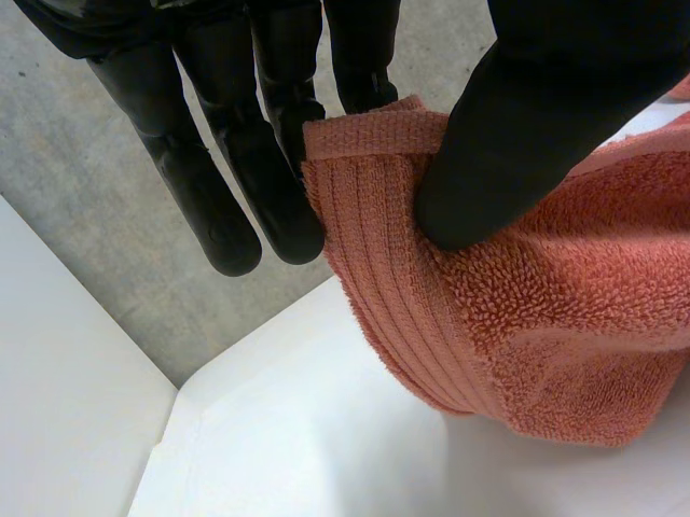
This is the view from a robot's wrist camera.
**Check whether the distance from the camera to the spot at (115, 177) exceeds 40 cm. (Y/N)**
Y.

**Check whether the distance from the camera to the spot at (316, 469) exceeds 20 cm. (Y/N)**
Y.

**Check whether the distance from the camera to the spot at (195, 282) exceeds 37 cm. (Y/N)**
Y.

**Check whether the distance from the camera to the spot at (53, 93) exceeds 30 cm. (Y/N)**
Y.

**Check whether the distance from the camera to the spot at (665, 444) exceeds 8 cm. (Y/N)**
Y.

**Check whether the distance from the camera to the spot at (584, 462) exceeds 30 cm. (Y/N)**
N.

